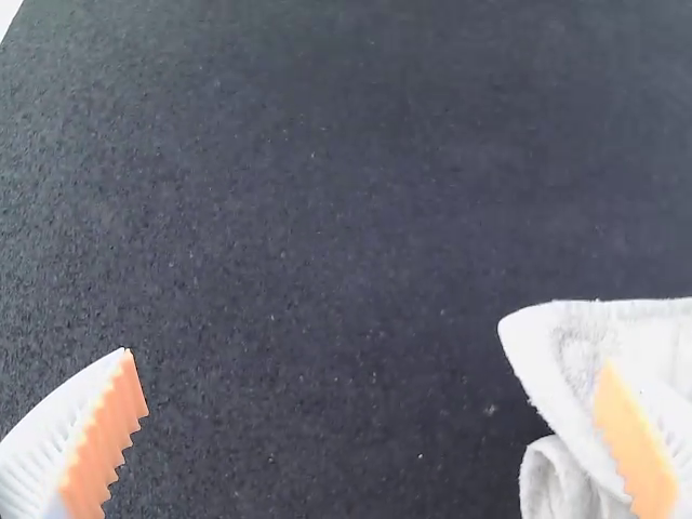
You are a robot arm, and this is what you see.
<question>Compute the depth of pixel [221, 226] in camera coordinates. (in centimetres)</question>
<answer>Around 26.4 centimetres.</answer>
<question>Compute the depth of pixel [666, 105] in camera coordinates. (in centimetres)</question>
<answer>Around 35.5 centimetres.</answer>
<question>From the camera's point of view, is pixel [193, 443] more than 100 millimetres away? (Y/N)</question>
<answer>Y.</answer>
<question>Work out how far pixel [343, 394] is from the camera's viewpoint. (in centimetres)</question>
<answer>Around 23.3 centimetres.</answer>
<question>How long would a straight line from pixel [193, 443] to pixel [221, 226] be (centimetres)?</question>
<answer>Around 10.0 centimetres.</answer>
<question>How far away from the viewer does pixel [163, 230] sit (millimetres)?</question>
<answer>Around 259 millimetres.</answer>
